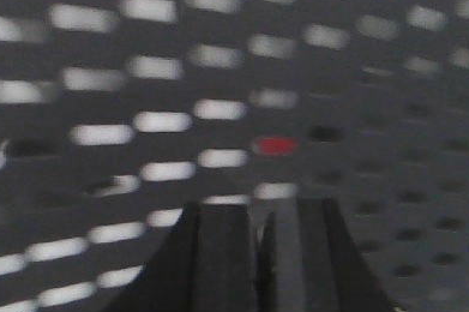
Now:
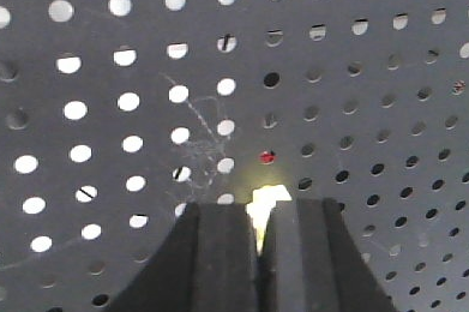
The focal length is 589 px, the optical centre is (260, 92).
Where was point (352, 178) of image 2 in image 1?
[415, 233]
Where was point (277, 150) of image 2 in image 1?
hidden
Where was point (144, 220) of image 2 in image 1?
hidden
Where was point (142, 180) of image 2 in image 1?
hidden
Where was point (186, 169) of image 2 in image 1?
hidden
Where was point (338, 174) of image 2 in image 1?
[399, 229]
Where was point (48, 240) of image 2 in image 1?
out of view
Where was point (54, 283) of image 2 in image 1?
out of view
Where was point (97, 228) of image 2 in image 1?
out of view
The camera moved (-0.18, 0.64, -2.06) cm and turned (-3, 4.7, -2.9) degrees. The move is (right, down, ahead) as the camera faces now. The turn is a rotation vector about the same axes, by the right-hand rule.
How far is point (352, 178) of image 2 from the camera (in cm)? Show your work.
Same point in image 1: (415, 233)
Lens distortion: small
With the camera's turn undone = (415, 233) rotated by (3, -4.7, 2.9) degrees = (357, 205)
Disparity in y = 205 - 178 = 27 px
Pixels from centre = 205 - 92 = 113 px
Depth = (focal length * move down - pixels from centre * move ahead) / disparity = (589 * 0.64 - 113 * (-2.06)) / 27 = (376.96 - (-232.78)) / 27 = 609.74 / 27 = 22.6 cm
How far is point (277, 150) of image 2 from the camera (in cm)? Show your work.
Same point in image 1: hidden, so can't triangulate
Estimated depth: about 20.9 cm
